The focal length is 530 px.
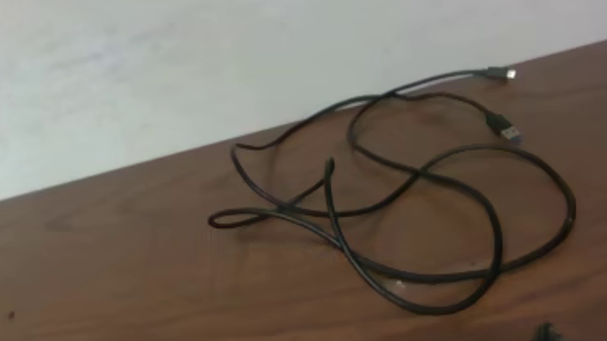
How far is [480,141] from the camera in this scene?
18.08 inches

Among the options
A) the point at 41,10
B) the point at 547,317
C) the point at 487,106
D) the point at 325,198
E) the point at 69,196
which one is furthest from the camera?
the point at 69,196

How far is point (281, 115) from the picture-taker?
622 mm

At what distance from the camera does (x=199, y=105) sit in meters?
0.613

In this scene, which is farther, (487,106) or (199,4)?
(199,4)

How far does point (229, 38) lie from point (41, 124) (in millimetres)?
254

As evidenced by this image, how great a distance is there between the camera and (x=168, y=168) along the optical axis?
1.928ft

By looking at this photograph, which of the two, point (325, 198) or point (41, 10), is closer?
point (325, 198)

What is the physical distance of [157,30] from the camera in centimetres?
57.2

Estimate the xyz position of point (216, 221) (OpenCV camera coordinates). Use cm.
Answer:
(-7.9, 4.5, 46.6)

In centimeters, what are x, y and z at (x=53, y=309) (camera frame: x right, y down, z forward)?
(-20.9, 11.5, 41.4)

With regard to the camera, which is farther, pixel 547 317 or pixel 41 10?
pixel 41 10

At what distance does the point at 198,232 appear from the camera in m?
0.457

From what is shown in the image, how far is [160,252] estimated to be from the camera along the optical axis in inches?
17.50

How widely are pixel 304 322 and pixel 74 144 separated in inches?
17.03

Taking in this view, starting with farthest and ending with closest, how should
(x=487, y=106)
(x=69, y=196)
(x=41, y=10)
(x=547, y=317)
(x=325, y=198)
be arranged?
(x=69, y=196) > (x=41, y=10) > (x=487, y=106) > (x=325, y=198) > (x=547, y=317)

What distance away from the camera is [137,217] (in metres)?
0.508

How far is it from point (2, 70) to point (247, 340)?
0.462 m

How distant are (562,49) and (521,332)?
15.94 inches

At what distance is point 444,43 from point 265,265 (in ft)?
1.105

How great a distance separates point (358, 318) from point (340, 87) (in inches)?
13.46

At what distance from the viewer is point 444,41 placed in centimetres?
59.1

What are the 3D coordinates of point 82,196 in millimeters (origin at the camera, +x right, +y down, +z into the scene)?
(-258, 30, 592)
